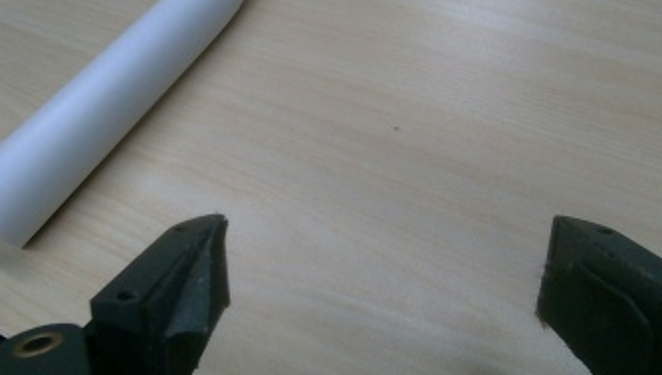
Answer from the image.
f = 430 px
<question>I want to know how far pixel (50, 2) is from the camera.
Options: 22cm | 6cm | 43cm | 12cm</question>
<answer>22cm</answer>
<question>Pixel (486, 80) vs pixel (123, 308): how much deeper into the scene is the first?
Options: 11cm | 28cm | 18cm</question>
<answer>11cm</answer>
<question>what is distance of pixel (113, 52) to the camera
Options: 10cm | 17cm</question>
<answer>17cm</answer>
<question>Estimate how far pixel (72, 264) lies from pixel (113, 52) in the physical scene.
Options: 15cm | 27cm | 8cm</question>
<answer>8cm</answer>
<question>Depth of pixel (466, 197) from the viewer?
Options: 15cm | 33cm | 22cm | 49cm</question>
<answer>15cm</answer>
